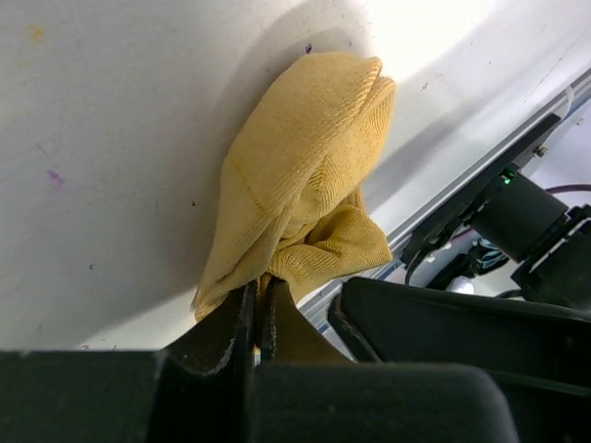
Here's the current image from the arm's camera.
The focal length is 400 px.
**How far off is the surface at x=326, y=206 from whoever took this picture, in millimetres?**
Approximately 119 mm.

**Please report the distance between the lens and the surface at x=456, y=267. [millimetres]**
Approximately 735 mm.

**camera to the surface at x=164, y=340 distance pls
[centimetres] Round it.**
Approximately 15 cm.

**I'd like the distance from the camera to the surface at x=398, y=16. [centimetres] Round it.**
Approximately 11 cm.

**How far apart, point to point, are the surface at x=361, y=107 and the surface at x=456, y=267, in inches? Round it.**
Approximately 28 in.

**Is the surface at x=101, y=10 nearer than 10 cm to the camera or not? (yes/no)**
Yes.

